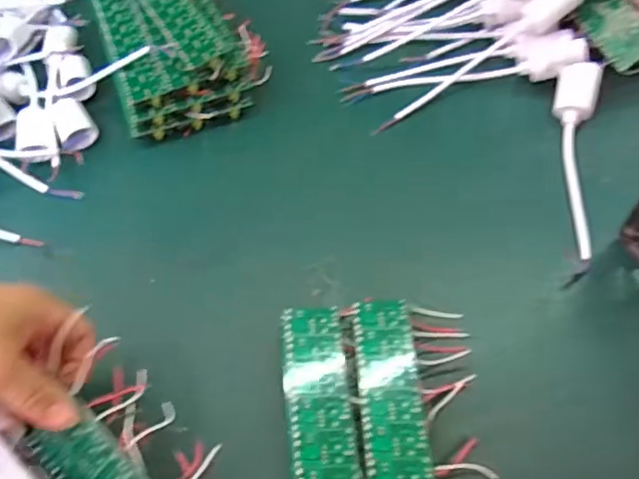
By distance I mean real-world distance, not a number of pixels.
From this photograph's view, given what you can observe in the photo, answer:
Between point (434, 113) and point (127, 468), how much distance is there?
15.02 inches

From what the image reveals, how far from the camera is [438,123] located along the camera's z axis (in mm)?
530

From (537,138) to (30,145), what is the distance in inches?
17.25

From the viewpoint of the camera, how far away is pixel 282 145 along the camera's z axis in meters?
0.525

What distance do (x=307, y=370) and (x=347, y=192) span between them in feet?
0.588

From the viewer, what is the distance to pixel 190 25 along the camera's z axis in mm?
519

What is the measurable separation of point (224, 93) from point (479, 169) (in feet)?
0.758

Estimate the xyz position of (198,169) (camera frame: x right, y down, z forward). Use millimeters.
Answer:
(-107, -62, 514)

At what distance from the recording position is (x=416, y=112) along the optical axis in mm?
536

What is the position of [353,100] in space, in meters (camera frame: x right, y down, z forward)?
(0.031, -0.129, 0.547)

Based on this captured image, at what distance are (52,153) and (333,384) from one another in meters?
0.317

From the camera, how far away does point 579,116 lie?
517 mm

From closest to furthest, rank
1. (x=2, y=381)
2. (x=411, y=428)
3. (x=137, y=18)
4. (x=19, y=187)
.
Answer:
(x=2, y=381) < (x=411, y=428) < (x=19, y=187) < (x=137, y=18)

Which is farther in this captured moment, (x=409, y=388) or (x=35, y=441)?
(x=409, y=388)

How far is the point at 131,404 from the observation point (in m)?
0.332

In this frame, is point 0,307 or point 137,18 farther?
point 137,18

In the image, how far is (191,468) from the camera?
0.324m

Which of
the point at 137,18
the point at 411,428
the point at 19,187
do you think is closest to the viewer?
the point at 411,428

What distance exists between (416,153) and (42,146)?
327 mm

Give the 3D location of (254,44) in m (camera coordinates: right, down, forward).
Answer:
(-0.060, -0.182, 0.539)

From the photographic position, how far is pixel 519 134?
20.48 inches

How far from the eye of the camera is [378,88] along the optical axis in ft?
1.825

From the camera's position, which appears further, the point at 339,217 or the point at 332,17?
the point at 332,17
